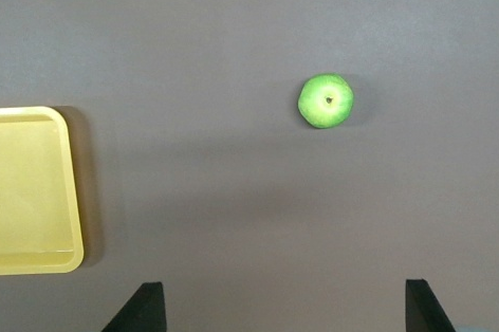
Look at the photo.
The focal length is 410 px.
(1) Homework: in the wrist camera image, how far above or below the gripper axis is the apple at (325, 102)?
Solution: A correction of 2.5 inches up.
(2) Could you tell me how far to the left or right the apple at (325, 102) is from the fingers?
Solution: 1.2 inches right, roughly.
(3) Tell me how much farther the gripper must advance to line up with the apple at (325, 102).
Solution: 15.6 inches in the pointing direction.
